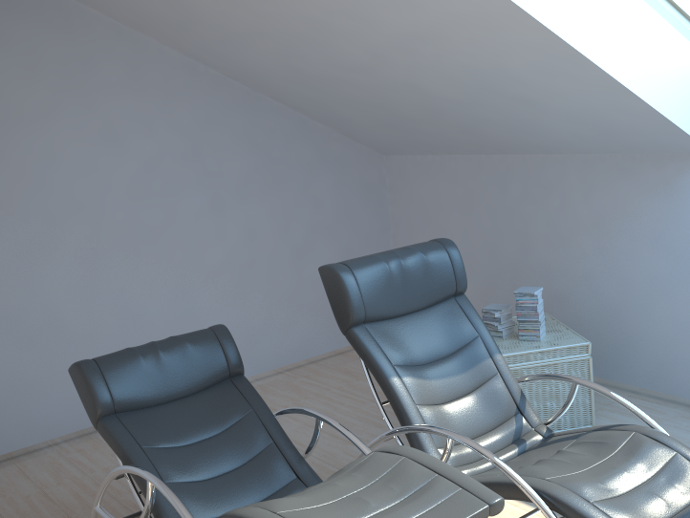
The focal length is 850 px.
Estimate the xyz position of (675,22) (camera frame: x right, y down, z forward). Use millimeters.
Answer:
(1670, -1198, 4187)

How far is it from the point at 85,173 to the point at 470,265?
2748 mm

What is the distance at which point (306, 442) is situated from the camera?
5055 mm

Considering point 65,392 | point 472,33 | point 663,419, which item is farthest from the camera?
point 65,392

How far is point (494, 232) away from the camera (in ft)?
19.6

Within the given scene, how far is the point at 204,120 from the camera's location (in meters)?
5.89

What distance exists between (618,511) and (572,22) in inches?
83.2

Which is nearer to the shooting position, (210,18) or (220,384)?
(220,384)

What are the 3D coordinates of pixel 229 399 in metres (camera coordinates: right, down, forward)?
(-0.53, 0.65, 3.94)

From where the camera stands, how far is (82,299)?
5514 mm

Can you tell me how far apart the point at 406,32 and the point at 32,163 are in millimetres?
2509

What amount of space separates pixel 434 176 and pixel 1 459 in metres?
3.49

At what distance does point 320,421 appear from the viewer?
364cm

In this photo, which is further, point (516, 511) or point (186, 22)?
point (186, 22)

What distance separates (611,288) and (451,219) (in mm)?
1473

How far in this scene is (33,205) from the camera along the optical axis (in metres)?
5.29

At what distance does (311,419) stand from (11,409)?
5.98ft

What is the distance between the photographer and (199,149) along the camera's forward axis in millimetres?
5889

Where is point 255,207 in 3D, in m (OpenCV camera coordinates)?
(-0.64, -0.37, 6.19)

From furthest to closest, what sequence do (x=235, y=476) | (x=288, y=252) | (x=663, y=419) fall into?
(x=288, y=252), (x=663, y=419), (x=235, y=476)

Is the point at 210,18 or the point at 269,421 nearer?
the point at 269,421

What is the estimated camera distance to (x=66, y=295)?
17.9ft

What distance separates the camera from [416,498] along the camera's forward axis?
273cm
